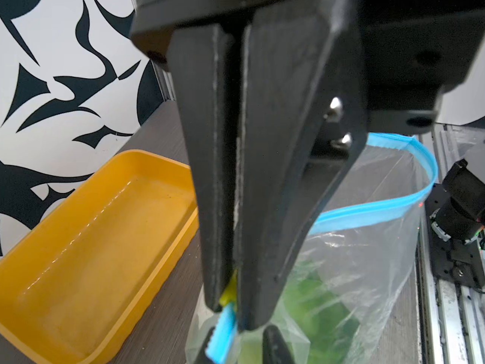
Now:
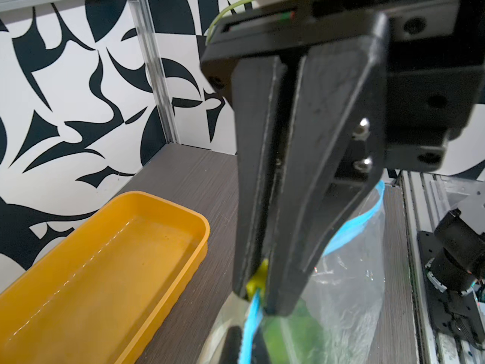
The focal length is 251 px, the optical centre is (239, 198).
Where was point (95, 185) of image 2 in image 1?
[93, 145]
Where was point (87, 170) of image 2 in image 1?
[83, 130]
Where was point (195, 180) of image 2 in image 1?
hidden
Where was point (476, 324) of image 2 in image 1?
[477, 270]
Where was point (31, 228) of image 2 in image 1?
[32, 189]
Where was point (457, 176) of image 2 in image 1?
[469, 125]
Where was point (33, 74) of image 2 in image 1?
[13, 21]
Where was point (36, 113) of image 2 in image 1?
[22, 67]
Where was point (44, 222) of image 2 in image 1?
[44, 183]
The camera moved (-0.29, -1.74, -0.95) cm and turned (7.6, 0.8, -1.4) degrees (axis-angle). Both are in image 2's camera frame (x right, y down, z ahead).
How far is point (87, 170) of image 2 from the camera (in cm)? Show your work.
Match in image 1: (83, 130)
Lens distortion: small
Without the rotation = (83, 130) rotated by (-7.6, -0.8, 1.4) degrees = (84, 161)
Parallax in y = 161 - 170 = -9 px, too small to triangulate
Estimated depth ~ 61.7 cm
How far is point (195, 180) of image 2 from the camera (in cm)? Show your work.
Match in image 1: hidden, so can't triangulate
Estimated depth ~ 70.0 cm
